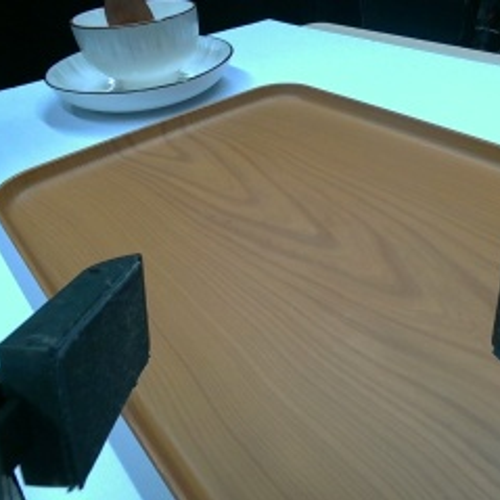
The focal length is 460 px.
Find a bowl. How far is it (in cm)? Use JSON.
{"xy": [139, 53], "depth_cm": 39.1}
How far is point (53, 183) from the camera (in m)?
0.31
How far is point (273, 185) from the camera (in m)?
0.29
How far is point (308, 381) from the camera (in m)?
0.17
